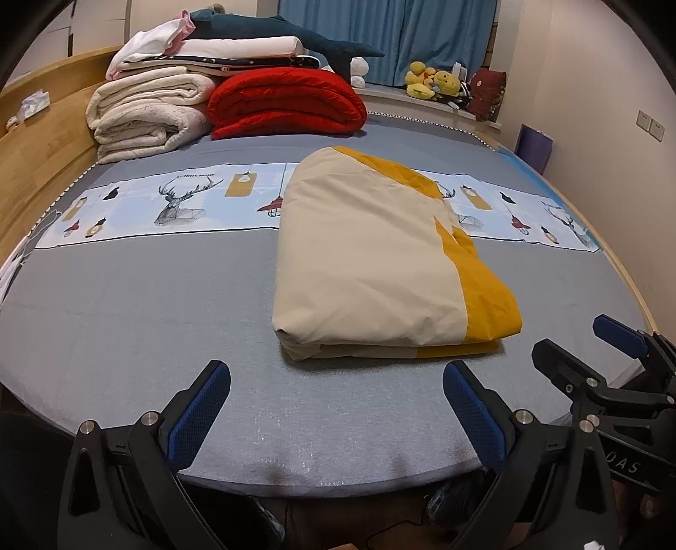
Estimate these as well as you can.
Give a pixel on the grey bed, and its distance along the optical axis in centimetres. [127, 317], 28.1 cm
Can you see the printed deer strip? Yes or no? yes
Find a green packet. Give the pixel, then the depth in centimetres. This photo doesn't show any green packet.
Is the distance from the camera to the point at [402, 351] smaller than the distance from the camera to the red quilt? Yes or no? yes
